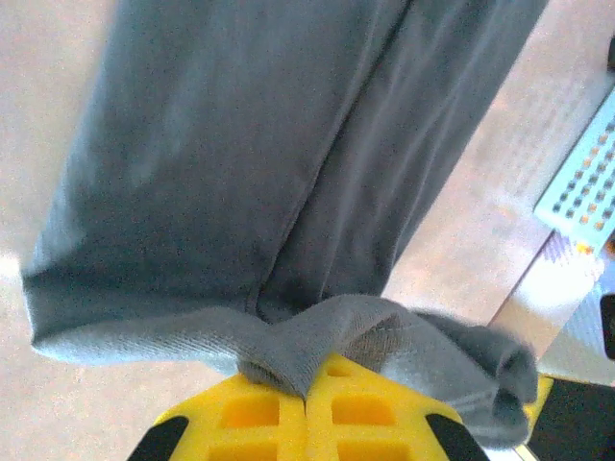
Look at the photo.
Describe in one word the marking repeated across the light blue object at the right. dots
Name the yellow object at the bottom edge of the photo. gripper fingers
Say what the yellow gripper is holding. dark grey fabric
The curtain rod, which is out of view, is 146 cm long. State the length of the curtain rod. 146 cm
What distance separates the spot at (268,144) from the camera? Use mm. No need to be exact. I'd say 181 millimetres.
